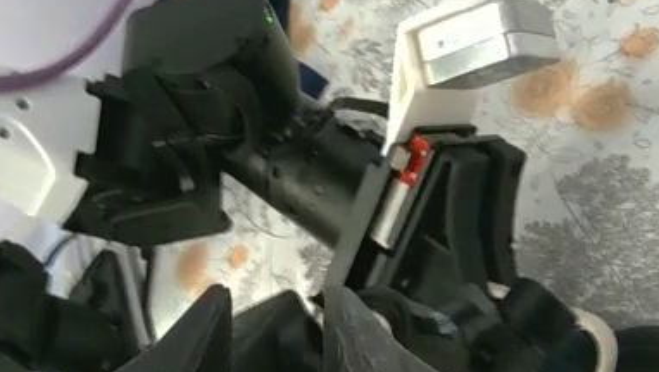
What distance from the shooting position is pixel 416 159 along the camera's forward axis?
29.6 centimetres

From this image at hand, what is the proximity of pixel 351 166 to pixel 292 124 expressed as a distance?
0.035 m

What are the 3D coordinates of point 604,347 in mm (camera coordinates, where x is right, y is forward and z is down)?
(102, 283, 61)

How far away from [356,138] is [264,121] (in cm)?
4.3

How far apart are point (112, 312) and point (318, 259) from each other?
21.4cm

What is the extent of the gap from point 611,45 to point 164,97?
0.807 ft

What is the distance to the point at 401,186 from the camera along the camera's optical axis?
11.87 inches

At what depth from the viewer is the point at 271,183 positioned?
351mm

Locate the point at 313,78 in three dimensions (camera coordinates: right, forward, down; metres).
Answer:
(-0.014, 0.566, -0.081)

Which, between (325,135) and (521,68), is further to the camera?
(325,135)

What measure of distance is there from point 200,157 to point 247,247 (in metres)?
0.201

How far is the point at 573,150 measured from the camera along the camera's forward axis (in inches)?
15.85

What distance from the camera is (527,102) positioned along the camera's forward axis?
0.437 meters

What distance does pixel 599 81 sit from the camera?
16.13 inches

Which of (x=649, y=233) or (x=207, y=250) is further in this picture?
(x=207, y=250)

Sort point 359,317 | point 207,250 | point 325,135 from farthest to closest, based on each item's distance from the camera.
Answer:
point 207,250 > point 325,135 > point 359,317

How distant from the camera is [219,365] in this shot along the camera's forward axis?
0.123 meters

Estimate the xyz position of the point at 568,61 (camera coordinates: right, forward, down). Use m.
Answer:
(0.133, 0.429, -0.070)

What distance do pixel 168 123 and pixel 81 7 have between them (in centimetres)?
46.3

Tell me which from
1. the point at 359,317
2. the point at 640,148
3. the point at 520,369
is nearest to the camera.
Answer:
the point at 359,317

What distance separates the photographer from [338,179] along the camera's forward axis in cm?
33.0

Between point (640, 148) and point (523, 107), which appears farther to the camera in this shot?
point (523, 107)

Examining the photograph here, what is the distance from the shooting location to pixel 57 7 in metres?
0.725
